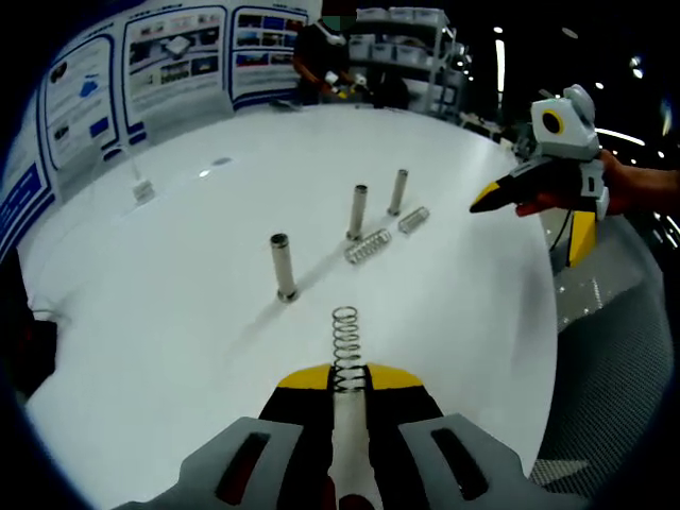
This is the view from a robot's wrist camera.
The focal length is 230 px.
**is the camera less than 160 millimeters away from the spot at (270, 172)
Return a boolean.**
false

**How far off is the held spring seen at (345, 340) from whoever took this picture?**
The held spring seen at (345, 340) sits about 14.9 centimeters away.

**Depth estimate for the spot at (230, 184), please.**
The depth is 30.3 centimeters.

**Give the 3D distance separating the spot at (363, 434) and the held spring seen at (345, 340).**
Approximately 6.6 centimeters.

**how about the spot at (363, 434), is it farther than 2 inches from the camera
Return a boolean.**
true

